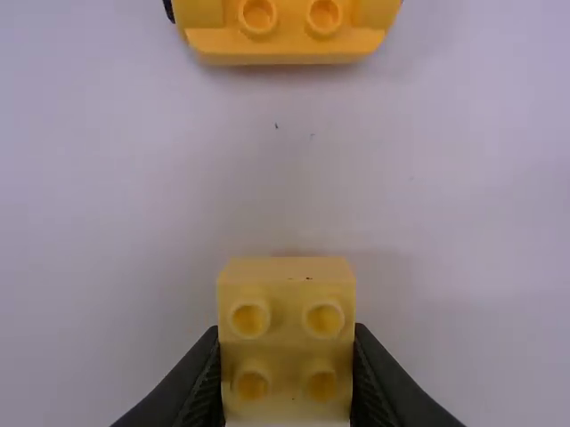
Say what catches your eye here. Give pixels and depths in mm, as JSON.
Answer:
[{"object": "pale yellow block", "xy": [287, 357], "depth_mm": 81}]

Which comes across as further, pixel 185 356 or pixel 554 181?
pixel 554 181

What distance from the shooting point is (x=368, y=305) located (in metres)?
0.12

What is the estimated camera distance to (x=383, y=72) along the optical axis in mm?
110

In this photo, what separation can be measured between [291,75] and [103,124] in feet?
0.19

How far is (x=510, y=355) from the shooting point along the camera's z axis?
0.425ft

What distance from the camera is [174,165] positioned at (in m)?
0.10

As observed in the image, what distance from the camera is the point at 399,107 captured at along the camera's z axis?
112 millimetres

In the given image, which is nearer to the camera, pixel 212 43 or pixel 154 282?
pixel 212 43

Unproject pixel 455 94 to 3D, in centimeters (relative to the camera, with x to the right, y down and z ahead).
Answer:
(5.6, -4.0, 11.4)

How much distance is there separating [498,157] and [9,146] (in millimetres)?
152

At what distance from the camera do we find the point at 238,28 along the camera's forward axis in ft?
0.27

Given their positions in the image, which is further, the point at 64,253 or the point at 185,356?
the point at 64,253

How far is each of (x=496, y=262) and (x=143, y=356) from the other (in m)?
0.12

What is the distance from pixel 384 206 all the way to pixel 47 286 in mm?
107

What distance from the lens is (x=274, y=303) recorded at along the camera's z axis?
0.261ft

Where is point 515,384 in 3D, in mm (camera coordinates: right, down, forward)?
(87, 64, 131)

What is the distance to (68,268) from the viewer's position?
0.10 m
